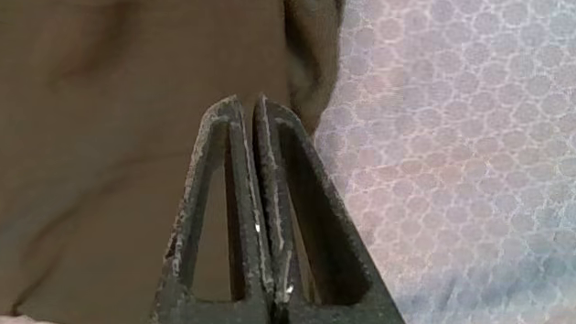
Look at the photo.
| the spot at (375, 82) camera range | 20.2 cm. |
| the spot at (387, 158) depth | 21.1 cm. |
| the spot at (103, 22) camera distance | 19.7 cm. |
